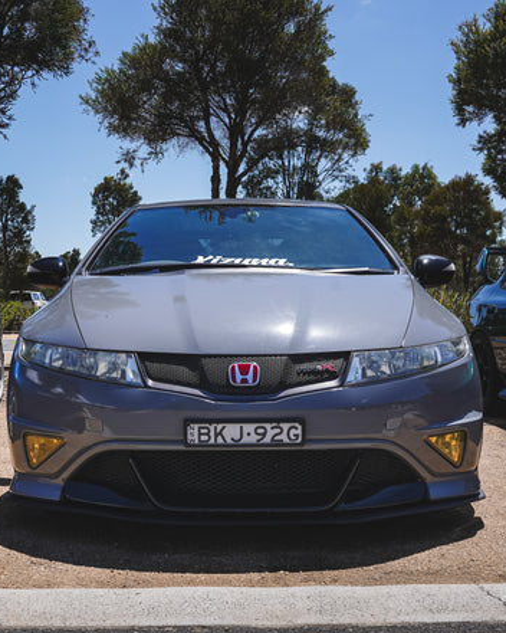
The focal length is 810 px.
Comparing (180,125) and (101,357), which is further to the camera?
(180,125)

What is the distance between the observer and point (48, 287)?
4.80m

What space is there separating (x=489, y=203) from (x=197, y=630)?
50674 mm

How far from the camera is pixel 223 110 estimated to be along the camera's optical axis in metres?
23.1

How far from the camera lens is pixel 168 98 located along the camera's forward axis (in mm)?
22853

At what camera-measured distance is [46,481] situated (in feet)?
10.3

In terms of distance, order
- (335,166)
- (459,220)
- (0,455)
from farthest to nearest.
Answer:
(459,220) > (335,166) > (0,455)

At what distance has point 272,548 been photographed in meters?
3.16

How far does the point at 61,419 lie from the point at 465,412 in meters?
1.59

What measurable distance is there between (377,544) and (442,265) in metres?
1.96

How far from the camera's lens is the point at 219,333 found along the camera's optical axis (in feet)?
10.2

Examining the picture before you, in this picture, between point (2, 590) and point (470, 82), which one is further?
point (470, 82)

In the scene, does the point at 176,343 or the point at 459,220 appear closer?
the point at 176,343

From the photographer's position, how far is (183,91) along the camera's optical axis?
74.2ft

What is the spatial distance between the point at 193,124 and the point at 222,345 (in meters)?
21.6

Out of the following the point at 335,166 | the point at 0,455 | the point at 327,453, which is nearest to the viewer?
the point at 327,453

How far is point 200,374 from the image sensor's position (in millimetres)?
3003

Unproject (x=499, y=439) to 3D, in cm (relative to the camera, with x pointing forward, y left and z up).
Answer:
(550, -167, -83)

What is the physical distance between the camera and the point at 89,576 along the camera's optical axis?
285cm

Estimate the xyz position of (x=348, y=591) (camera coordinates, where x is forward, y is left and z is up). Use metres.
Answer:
(2.65, -0.32, -0.91)

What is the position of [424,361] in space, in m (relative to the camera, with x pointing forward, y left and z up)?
(3.20, -0.67, -0.18)

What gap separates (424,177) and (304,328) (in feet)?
213

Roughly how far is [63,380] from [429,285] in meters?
2.45
